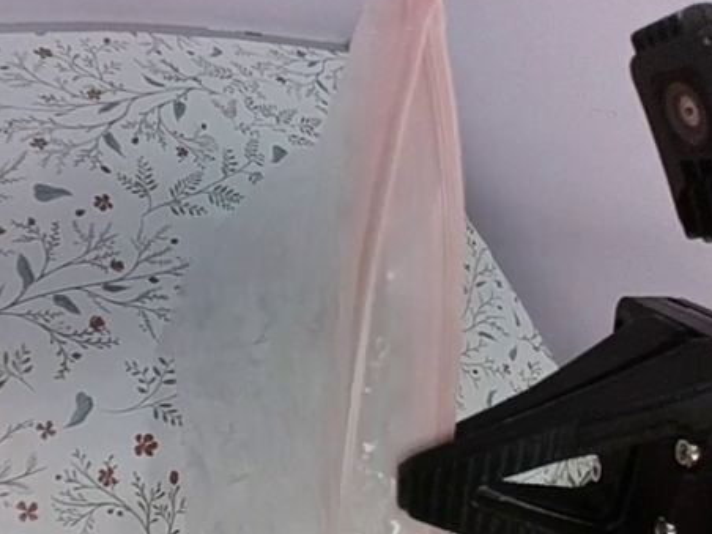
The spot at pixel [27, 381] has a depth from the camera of 298 mm.
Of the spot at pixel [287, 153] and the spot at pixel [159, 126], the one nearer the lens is the spot at pixel [159, 126].
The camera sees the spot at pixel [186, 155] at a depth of 488 mm.
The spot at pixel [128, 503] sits 298 mm from the camera.
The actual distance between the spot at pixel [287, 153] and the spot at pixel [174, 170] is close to 148 mm.
